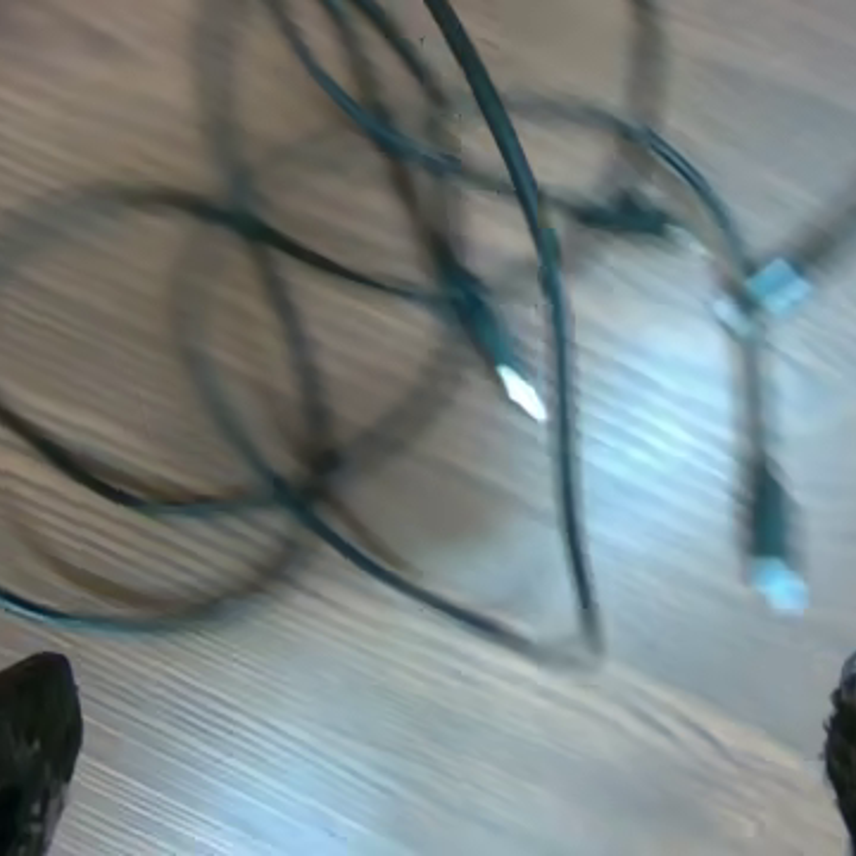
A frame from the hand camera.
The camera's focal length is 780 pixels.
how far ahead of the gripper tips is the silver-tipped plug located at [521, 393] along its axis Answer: 17.9 centimetres.
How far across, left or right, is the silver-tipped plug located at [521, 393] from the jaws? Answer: Right by 2.1 centimetres.
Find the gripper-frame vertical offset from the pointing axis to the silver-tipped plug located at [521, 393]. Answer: Down by 3.6 centimetres.
